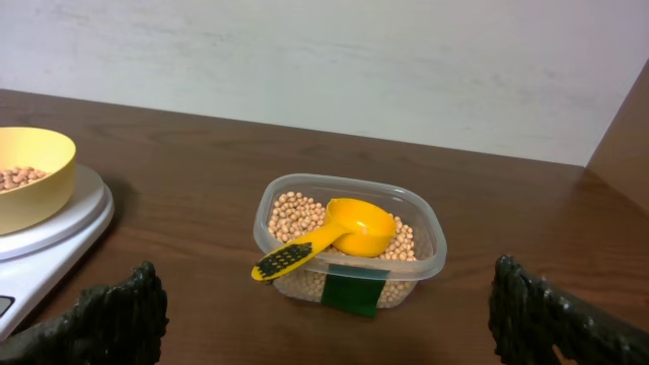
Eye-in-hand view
In this image, which is closer: the spot at pixel [559, 239] or the spot at pixel [455, 105]? spot at pixel [559, 239]
distance from camera to the spot at pixel [98, 330]? In inches, please. Number only. 2.8
Which is closer to where the photo was taken from, the spot at pixel [594, 37] or the spot at pixel [38, 137]? spot at pixel [38, 137]
